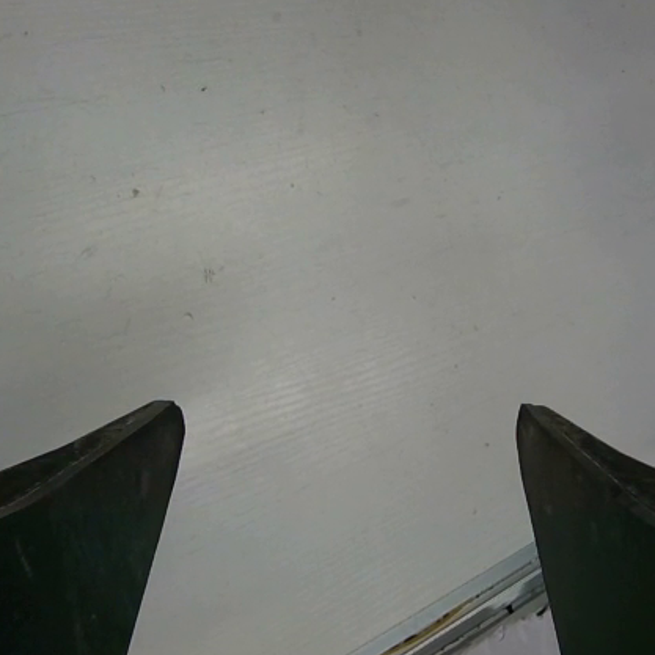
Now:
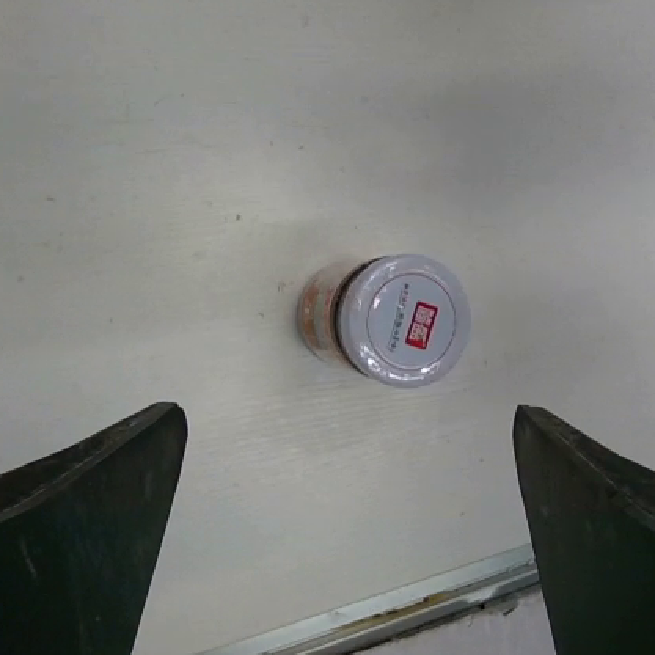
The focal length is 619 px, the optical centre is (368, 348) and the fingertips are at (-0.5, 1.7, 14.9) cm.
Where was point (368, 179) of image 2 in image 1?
[298, 121]
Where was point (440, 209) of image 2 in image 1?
[392, 149]
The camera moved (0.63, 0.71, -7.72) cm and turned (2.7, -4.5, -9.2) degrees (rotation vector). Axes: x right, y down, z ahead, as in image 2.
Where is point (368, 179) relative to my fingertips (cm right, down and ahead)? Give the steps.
In image 1: (298, 121)
Lens distortion: small
Corrected for the turn = (298, 121) rotated by (-2.7, 4.5, 9.2) degrees = (382, 150)
Disparity in y = 150 − 179 = -29 px
Pixels from centre = 150 − 348 = -198 px
Depth = (focal length × move down − pixels from centre × move ahead) / disparity = (619 × 0.71 − (-198) × (-7.72)) / (-29) = (439.49 − 1528.56) / (-29) = -1089.07 / (-29) = 37.6 cm
Right of the camera = (x − centre x) × depth / focal length = (368 − 368) × 37.6 / 619 = 0.0 cm
Down from the camera = (y − centre y) × depth / focal length = (179 − 348) × 37.6 / 619 = -10.3 cm
From the fingertips = (right, down, depth) − fingertips = (0.0, -10.3, 37.6) − (-0.5, 1.7, 14.9) = (0.5, -12.0, 22.7) cm
Between the fingers? no
